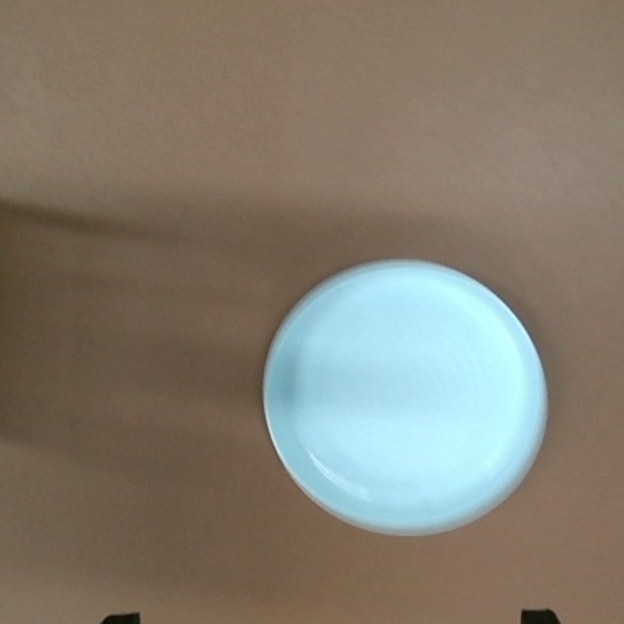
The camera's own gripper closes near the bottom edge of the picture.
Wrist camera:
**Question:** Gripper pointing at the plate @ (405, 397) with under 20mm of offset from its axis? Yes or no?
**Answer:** no

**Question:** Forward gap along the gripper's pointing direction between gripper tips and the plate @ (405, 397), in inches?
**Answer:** 10.9in

